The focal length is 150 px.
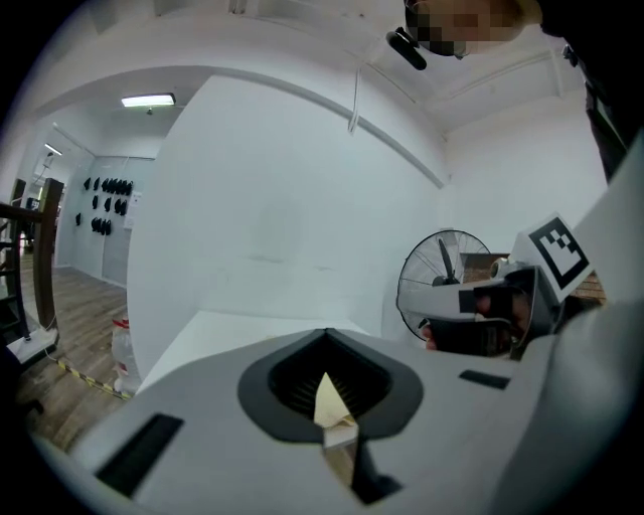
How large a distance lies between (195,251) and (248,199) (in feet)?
1.09

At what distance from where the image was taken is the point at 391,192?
3.304 feet

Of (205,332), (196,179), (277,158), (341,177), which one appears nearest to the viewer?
(205,332)

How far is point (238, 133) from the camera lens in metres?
0.59

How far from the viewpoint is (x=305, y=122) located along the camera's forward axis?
738 millimetres

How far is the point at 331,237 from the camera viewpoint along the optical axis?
809mm

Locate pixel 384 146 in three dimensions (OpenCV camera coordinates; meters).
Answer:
(0.493, -0.901, 1.002)

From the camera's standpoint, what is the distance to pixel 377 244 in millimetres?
945

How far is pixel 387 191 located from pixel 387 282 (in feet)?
2.12

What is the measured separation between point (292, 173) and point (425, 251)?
89.8cm

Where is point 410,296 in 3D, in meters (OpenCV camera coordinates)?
(0.087, 0.038, 0.137)

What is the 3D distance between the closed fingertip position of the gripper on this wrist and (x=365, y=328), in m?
0.93

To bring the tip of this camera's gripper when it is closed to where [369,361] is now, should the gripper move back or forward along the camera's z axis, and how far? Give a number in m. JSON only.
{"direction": "back", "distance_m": 0.044}

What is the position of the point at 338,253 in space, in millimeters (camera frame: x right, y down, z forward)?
(84, -25, 825)

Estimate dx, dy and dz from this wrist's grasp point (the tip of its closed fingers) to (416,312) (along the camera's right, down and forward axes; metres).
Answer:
(0.081, -0.002, 0.018)

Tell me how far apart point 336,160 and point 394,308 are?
1075 mm

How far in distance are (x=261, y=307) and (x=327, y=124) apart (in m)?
1.16

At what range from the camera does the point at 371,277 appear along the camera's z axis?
92.4cm

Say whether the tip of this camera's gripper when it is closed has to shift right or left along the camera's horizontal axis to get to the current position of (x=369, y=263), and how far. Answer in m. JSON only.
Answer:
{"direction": "right", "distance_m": 0.281}

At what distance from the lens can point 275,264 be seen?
0.69m

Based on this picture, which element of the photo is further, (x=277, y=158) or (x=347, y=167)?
(x=347, y=167)

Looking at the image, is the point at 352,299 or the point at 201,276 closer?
the point at 201,276

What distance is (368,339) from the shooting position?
8.9cm

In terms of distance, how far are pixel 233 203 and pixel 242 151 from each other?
0.28m

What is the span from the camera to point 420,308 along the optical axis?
125mm

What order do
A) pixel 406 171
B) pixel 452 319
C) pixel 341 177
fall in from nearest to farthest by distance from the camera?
1. pixel 452 319
2. pixel 341 177
3. pixel 406 171

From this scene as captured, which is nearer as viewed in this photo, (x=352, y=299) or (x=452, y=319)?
(x=452, y=319)
